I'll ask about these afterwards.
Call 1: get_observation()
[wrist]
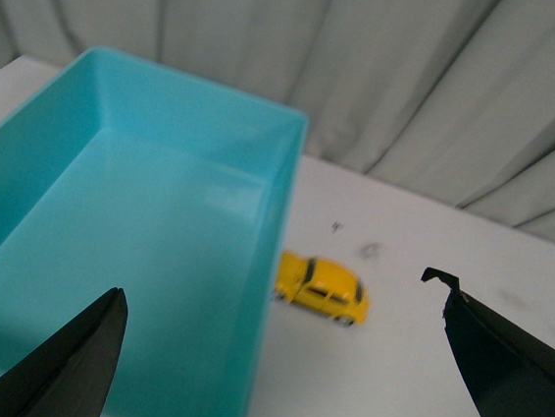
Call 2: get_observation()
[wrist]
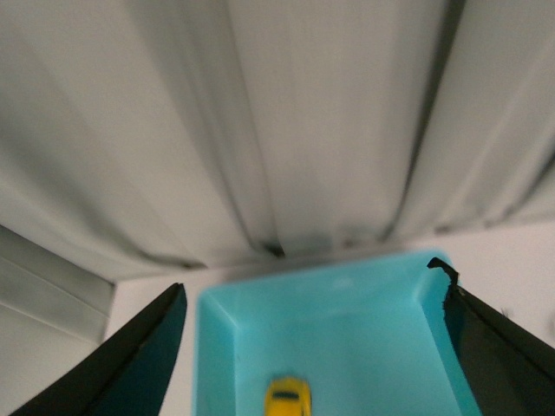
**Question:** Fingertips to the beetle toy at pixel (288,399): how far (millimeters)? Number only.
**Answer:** 281

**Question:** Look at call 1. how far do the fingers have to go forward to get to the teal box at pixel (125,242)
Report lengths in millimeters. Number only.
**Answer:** 230

